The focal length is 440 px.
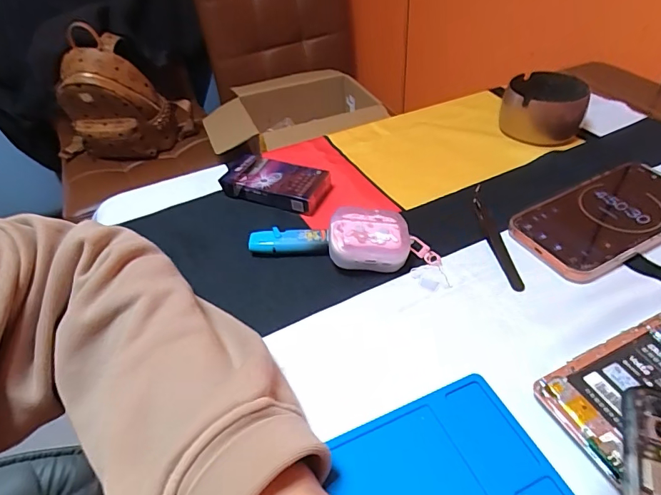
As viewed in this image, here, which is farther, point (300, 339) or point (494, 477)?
point (300, 339)

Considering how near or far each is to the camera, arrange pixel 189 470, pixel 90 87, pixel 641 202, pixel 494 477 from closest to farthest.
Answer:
pixel 189 470
pixel 494 477
pixel 641 202
pixel 90 87

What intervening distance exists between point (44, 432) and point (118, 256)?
314mm

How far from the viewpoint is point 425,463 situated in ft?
0.842

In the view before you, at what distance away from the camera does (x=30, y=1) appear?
1068 mm

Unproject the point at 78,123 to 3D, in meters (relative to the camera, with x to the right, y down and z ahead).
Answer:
(-0.587, -0.288, 1.027)

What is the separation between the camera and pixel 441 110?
55.7cm

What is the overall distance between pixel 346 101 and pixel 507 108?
26.30 inches

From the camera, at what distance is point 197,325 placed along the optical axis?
0.278 metres

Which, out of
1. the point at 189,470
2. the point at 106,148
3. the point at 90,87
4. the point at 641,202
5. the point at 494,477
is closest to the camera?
the point at 189,470

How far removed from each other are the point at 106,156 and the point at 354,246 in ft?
3.280

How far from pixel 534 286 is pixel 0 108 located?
138.0cm

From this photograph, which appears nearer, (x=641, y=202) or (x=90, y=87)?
(x=641, y=202)

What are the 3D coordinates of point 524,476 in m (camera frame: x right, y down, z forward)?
(0.107, 0.127, 0.244)

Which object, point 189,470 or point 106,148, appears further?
point 106,148

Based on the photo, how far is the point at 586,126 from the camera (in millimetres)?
497

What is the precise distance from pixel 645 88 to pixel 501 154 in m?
0.272

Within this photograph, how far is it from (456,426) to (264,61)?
117.4 cm

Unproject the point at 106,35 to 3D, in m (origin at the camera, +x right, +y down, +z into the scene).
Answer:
(-0.507, -0.481, 1.000)

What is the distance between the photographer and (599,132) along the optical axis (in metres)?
0.499

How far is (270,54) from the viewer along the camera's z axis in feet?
3.949

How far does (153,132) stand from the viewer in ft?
3.650

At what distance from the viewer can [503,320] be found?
327mm
